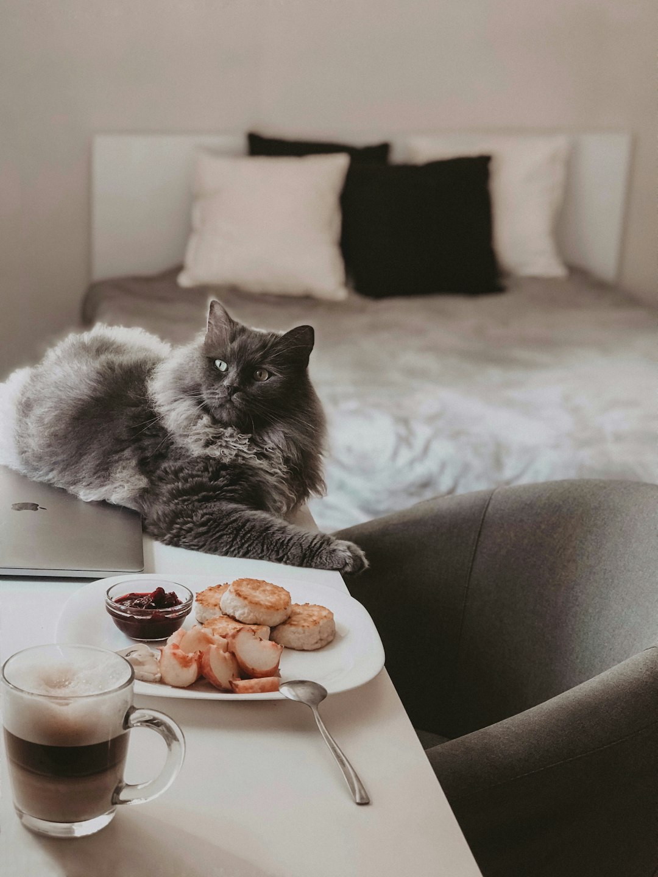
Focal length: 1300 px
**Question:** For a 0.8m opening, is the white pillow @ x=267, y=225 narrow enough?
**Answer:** Yep.

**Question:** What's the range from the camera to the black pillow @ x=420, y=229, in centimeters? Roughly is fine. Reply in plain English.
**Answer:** The black pillow @ x=420, y=229 appears at a camera distance of 352cm.

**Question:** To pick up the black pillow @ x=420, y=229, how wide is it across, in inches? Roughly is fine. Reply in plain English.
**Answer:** The black pillow @ x=420, y=229 is roughly 16in across.

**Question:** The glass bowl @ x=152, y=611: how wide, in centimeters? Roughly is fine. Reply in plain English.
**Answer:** The estimated width of the glass bowl @ x=152, y=611 is 8cm.

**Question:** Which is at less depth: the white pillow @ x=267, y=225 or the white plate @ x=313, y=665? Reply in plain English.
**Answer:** For the white pillow @ x=267, y=225 versus the white plate @ x=313, y=665, closer to the camera is the white plate.

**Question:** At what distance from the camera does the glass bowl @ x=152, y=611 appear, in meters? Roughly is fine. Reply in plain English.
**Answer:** In camera coordinates, the glass bowl @ x=152, y=611 has a depth of 1.17m.

